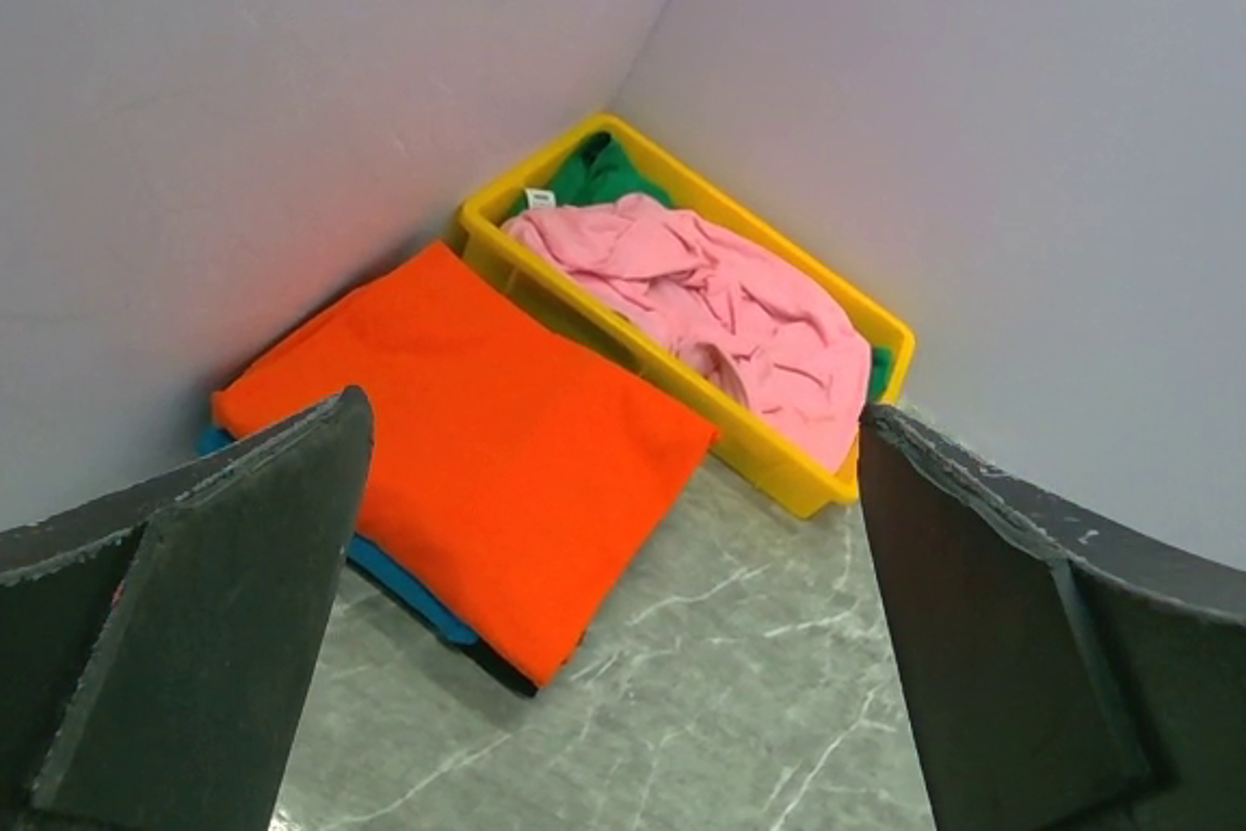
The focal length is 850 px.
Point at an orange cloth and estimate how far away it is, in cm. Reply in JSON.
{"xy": [531, 462], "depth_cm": 50.8}
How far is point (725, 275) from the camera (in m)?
0.78
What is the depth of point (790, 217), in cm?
81.5
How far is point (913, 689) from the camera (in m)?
0.12
